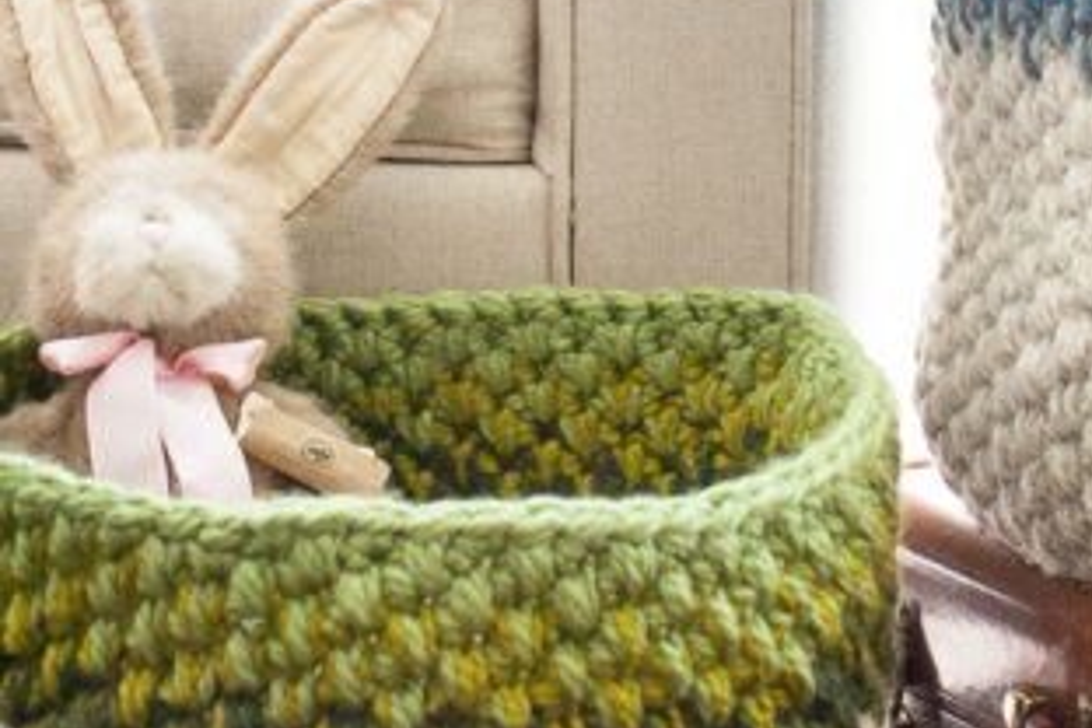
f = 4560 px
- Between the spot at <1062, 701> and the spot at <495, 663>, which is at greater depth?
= spot at <1062, 701>
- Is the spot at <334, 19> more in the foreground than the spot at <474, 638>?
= No
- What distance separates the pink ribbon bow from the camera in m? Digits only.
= 1.59
